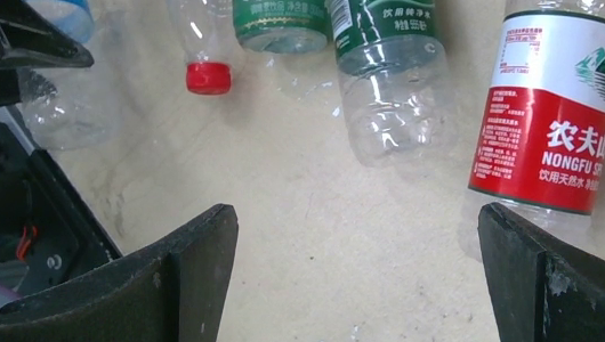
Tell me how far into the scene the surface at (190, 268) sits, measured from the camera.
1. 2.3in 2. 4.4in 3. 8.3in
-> 2
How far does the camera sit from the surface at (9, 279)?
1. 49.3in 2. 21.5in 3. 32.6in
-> 2
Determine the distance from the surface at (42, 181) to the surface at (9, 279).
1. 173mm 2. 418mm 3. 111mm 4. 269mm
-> 3
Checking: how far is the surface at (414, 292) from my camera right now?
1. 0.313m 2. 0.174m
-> 1
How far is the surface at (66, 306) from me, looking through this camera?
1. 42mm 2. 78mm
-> 2
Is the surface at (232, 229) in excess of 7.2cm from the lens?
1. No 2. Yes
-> 2
